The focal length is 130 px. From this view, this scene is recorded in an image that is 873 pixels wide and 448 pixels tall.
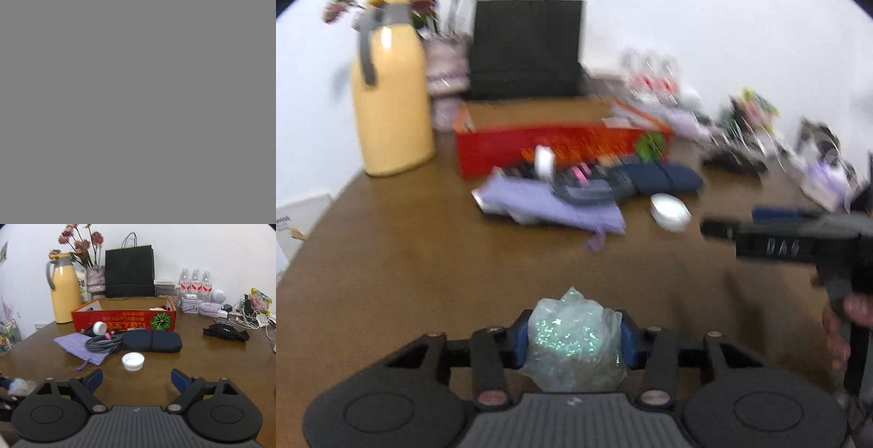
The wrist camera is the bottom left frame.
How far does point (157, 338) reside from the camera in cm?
28.6

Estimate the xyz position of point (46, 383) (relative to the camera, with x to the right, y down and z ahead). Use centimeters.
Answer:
(-6.2, 3.0, 6.6)

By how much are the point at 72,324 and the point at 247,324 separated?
77.2 cm

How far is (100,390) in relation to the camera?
191 millimetres

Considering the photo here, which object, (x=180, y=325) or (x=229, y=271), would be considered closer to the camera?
(x=180, y=325)

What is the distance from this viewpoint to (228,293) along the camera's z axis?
0.566 metres

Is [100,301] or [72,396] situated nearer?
[72,396]

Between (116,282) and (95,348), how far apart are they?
0.453 m

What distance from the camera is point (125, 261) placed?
53.9 centimetres

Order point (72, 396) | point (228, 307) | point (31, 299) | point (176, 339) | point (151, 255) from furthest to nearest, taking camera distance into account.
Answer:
1. point (31, 299)
2. point (228, 307)
3. point (151, 255)
4. point (176, 339)
5. point (72, 396)

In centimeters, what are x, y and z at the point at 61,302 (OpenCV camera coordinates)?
(-31.5, -15.4, 44.8)

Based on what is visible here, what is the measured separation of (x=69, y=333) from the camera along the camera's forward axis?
0.390m

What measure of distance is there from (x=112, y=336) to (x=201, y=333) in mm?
261

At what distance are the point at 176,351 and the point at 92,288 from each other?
560 mm

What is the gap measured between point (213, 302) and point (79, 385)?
71.6cm

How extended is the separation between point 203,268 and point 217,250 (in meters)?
0.150

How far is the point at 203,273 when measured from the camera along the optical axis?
55.7 centimetres

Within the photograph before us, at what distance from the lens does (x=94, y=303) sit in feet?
1.705

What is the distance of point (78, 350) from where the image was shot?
263mm

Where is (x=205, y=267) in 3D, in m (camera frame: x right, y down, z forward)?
(0.360, -0.390, 0.541)

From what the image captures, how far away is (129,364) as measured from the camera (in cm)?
23.0

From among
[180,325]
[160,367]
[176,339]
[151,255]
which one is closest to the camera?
[160,367]
